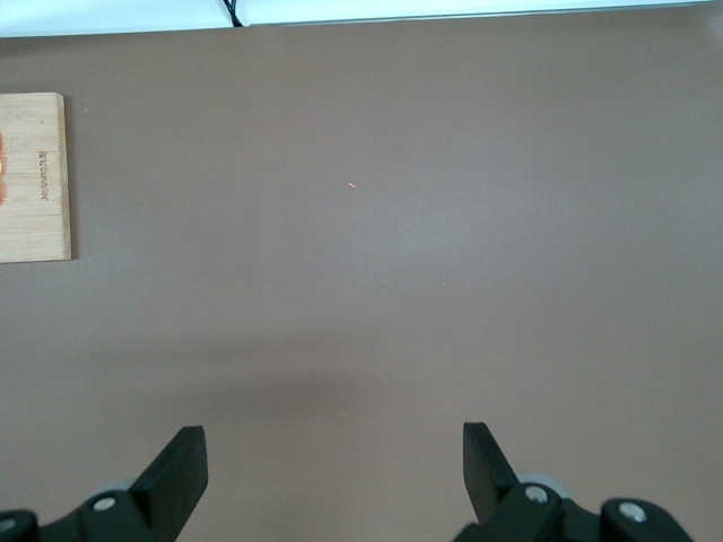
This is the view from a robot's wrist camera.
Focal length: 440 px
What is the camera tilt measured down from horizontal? Approximately 89°.
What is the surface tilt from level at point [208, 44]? Approximately 0°.
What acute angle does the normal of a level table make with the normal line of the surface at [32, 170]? Approximately 2°.
